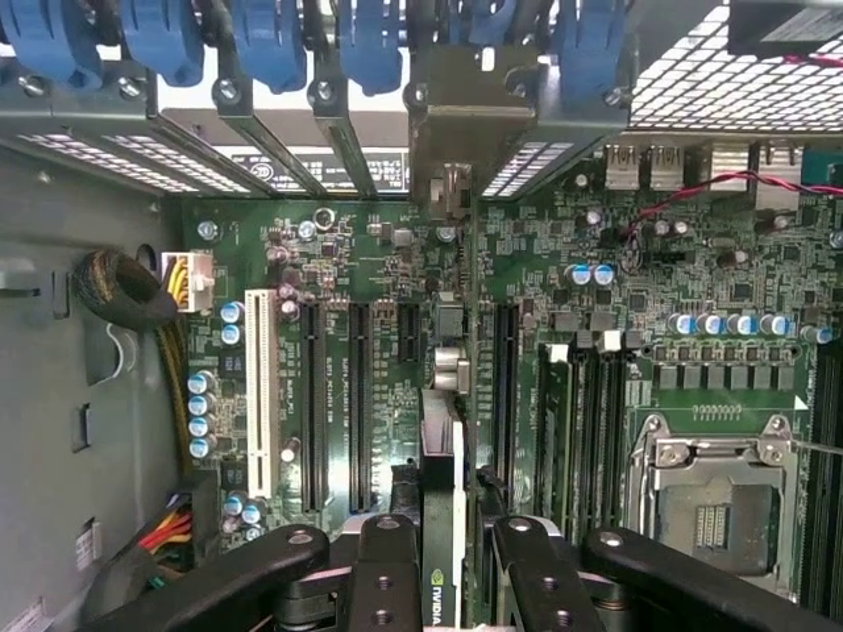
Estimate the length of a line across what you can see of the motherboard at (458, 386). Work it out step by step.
True size ≈ 27.1 cm
Edges: (190, 378), (814, 397)
Size in the image = sqrt((814 - 190)^2 + (397 - 378)^2) = 624 px
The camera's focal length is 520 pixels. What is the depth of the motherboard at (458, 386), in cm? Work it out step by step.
Distance from the camera = focal length * true size / size in the image = 520 * 27.1 / 624 = 22.6 cm
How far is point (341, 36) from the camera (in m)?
0.10
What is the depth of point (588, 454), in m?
0.23
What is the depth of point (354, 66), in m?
0.10
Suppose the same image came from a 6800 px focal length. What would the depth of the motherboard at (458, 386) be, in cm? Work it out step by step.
Distance from the camera = focal length * true size / size in the image = 6800 * 27.1 / 624 = 295.3 cm
